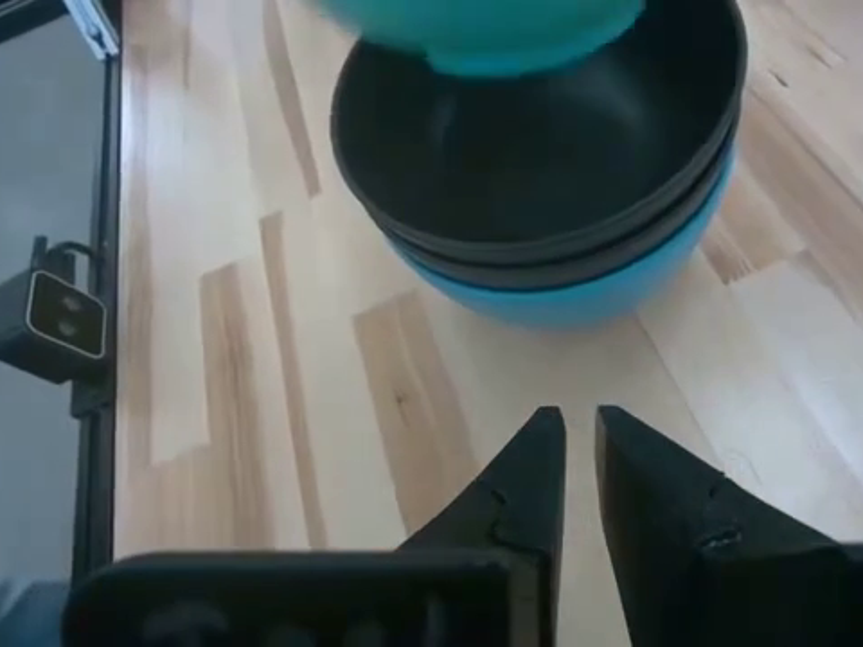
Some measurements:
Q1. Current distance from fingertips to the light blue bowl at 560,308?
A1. 10 cm

